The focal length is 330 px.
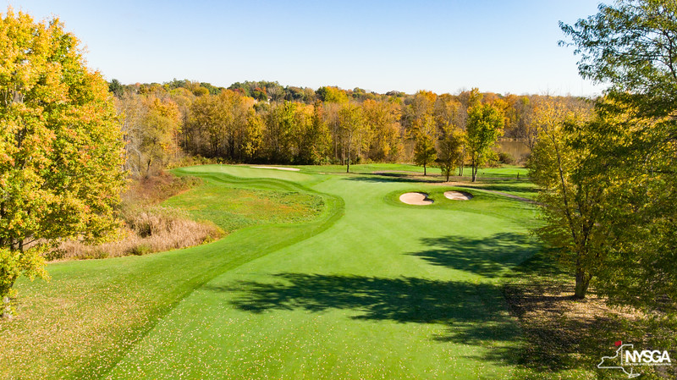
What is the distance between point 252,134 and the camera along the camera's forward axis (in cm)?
6881

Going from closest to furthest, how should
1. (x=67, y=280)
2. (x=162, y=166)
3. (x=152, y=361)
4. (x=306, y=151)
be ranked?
(x=152, y=361) < (x=67, y=280) < (x=162, y=166) < (x=306, y=151)

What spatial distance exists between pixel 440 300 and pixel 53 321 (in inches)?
495

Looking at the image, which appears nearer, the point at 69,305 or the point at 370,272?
the point at 69,305

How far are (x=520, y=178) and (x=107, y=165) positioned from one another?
49.0m

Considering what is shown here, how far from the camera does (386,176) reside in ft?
149

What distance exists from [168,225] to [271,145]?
51.1 metres

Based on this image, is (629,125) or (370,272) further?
(370,272)

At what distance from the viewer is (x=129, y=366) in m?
8.08

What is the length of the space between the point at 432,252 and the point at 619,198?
943cm

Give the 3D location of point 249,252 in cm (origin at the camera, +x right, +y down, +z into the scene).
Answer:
(-458, 321, 1669)

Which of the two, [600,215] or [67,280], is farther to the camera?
[67,280]

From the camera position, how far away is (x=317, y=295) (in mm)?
12023

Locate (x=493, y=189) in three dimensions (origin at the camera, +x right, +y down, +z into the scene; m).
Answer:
(17.58, -0.10, 36.84)

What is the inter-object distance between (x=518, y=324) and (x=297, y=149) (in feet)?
204

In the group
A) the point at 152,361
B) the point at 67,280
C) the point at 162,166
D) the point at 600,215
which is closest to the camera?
the point at 152,361

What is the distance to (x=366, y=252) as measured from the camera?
16.7m

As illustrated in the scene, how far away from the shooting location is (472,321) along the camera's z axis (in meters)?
10.5

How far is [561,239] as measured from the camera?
1248 cm

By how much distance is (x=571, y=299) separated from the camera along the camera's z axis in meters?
12.3

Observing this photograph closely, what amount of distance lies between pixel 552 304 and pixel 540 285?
1.87m

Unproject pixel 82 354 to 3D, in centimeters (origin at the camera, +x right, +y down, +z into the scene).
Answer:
(-670, 430, 852)

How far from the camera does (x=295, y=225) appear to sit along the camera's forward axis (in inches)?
906
